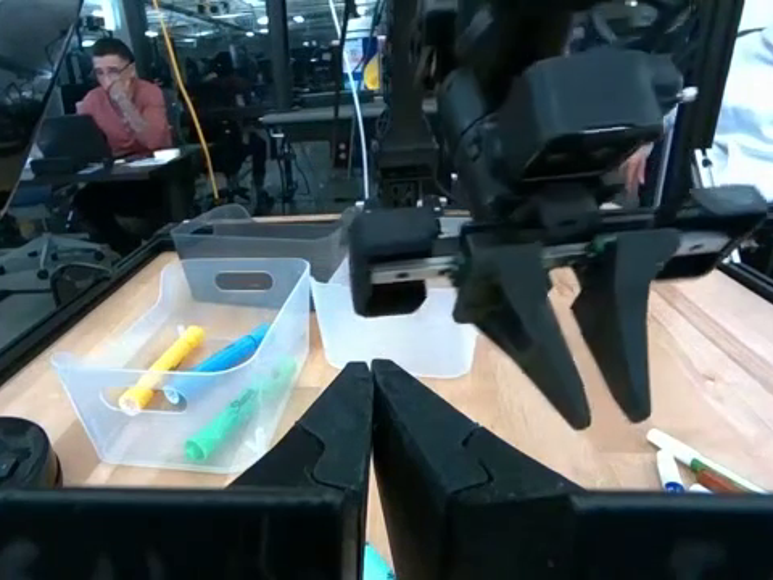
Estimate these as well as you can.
1. Would you say my fingertips are to the right of the blue marker at (184, 393)? True or false?
True
2. answer left or right: which way must the green marker at (206, 442) move to be horizontally centred in the image?
Right
3. If the goal is clearance from the yellow marker at (134, 400), is the correct sideways move for the gripper right or left?
Right
4. Would advancing the gripper 14 inches along its pointing direction leave the fingertips short of the point level with the yellow marker at (134, 400)? True or false?
False
